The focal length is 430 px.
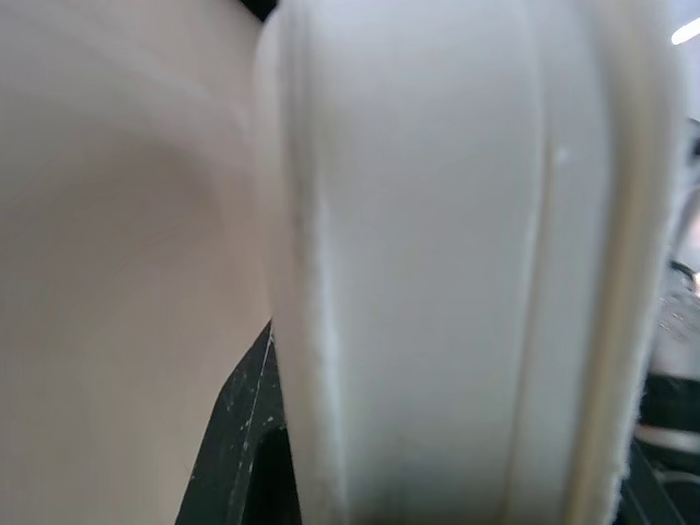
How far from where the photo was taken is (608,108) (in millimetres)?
51

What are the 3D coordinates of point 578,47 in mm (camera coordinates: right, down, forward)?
(27, -26, 51)

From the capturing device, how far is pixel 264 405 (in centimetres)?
6.6

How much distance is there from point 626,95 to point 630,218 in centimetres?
1.5

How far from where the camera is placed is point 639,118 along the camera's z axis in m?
0.05

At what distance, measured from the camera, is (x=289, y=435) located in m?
0.06

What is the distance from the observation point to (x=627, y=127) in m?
0.05

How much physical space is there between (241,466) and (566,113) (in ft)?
0.20

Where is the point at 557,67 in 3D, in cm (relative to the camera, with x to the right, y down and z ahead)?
(2.4, -2.3, 5.0)

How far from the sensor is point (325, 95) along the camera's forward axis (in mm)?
52

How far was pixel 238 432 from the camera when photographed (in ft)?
0.21

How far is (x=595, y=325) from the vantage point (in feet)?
0.19

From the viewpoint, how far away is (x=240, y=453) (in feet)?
0.20

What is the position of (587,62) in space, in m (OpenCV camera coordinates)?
(0.029, -0.024, 0.051)
